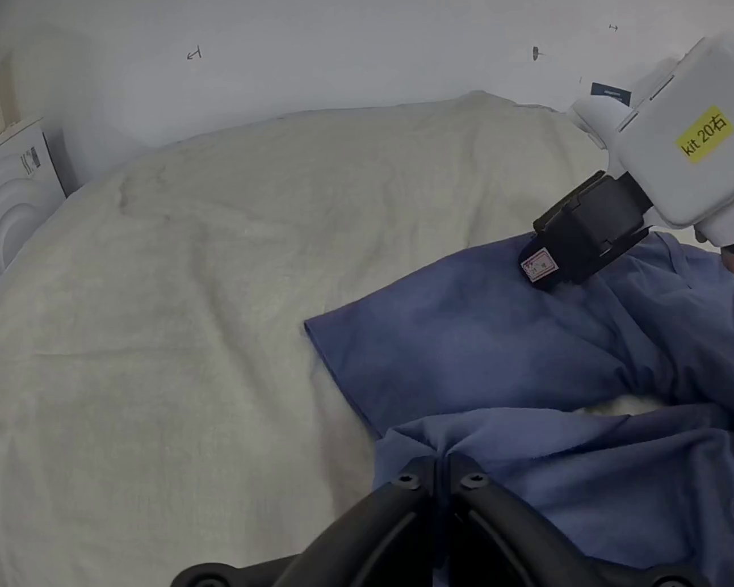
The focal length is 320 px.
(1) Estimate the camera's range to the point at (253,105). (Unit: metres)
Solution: 0.825 m
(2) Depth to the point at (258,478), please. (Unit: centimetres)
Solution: 13.9 cm
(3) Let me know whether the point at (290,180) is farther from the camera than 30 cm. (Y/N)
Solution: Y
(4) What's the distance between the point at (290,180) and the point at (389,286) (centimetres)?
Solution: 25.0 cm
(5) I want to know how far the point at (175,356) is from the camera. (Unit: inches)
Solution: 7.9 in
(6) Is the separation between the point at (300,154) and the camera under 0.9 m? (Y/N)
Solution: Y
